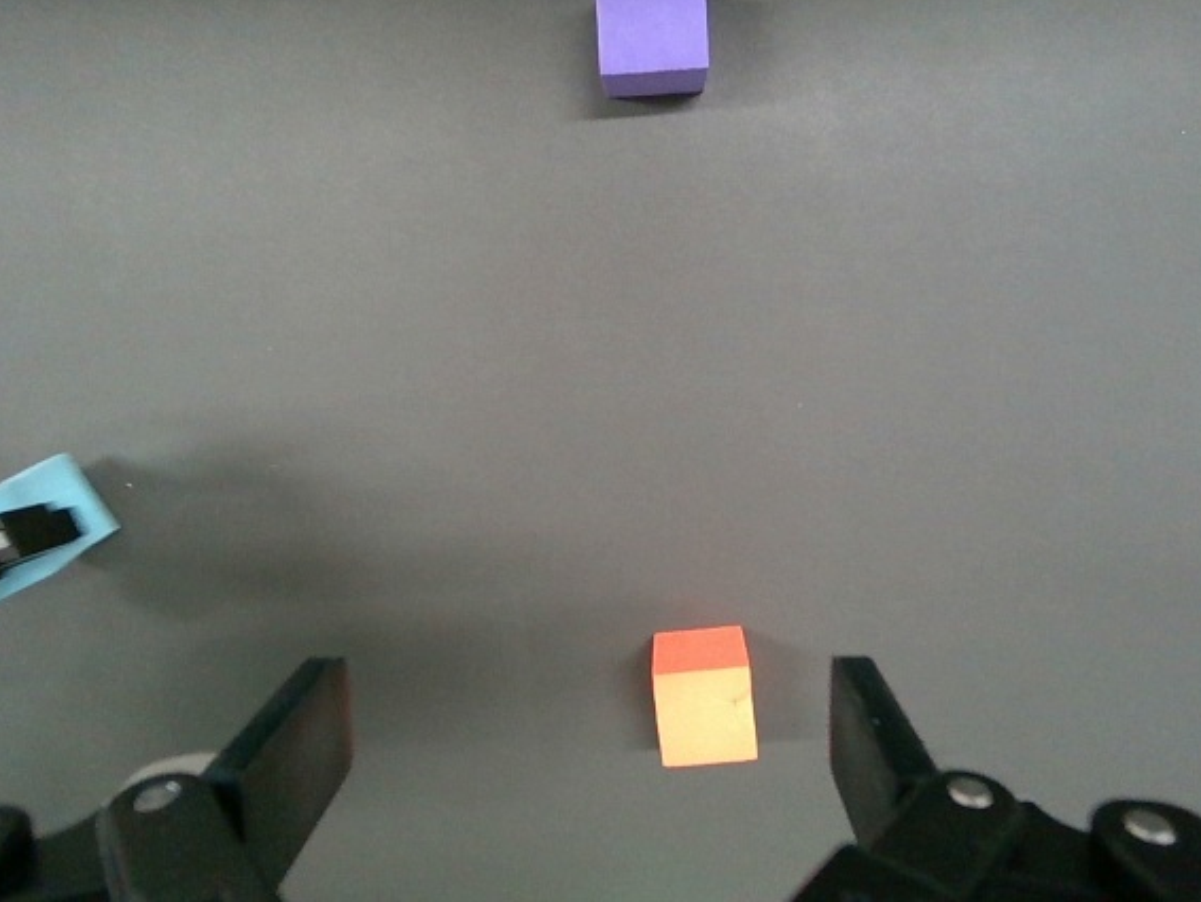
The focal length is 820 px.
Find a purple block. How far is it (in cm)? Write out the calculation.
Location: (648, 1)
Edges: (599, 29), (705, 24)
Apparent span = √((705 - 599)² + (29 - 24)²) = 106 px
Real span ≈ 6.0 cm
Distance = focal length · real span / apparent span = 820 · 6.0 / 106 = 46.4 cm
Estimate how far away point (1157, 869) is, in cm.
8.9
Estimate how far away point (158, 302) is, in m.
0.55
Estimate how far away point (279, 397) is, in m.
0.56
